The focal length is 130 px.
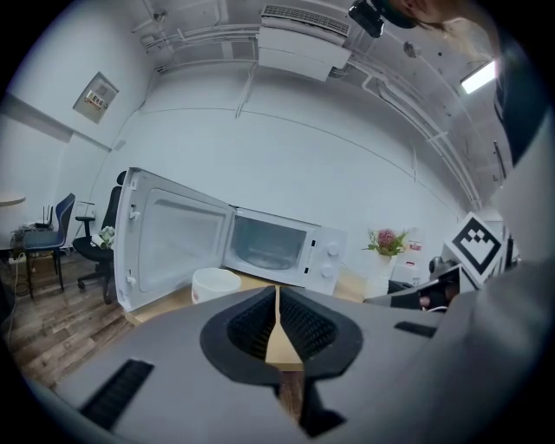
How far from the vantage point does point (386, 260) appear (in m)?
0.432

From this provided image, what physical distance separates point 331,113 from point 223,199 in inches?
66.44

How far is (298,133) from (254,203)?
91.4cm

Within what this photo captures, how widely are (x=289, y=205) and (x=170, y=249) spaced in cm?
105.4

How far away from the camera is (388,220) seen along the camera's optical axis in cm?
133.1

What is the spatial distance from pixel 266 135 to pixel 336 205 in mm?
1016

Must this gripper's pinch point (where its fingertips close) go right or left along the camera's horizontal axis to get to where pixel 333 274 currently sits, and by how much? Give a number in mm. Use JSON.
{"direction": "right", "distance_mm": 189}

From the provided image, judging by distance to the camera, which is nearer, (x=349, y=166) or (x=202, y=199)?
(x=202, y=199)

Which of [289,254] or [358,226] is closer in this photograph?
[289,254]

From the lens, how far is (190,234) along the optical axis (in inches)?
11.56

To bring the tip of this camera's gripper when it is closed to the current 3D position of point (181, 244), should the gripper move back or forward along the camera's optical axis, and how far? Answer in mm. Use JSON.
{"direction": "forward", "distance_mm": 158}

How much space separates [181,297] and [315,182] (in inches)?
51.06

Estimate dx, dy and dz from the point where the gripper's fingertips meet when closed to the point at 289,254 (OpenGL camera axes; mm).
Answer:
(59, -130, -608)

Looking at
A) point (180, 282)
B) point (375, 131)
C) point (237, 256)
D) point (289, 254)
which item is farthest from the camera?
point (375, 131)

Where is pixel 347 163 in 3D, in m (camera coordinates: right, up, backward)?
(0.783, 0.655, -1.293)

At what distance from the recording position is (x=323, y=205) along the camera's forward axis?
124.1 centimetres

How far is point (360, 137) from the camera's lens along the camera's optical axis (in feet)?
4.401

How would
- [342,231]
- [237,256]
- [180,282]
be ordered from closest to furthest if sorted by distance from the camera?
1. [180,282]
2. [342,231]
3. [237,256]

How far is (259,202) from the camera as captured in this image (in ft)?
3.885

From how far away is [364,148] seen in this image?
52.63 inches

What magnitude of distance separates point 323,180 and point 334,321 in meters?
1.359

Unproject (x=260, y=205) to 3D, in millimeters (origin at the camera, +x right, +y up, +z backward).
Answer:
(-152, 146, -1183)

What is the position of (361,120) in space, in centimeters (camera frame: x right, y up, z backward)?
(116.4, 140.4, -136.5)

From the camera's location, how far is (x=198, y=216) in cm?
30.9

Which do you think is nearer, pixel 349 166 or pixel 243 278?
pixel 243 278

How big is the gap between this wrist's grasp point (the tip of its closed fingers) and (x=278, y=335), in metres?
0.215

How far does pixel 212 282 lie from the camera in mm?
263
